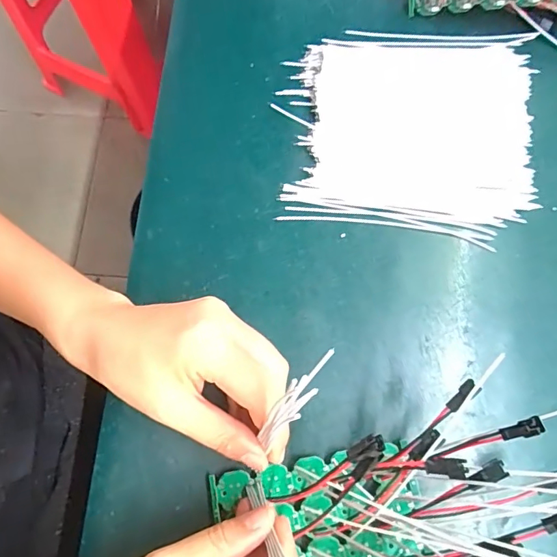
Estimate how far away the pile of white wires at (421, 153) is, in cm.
32.8
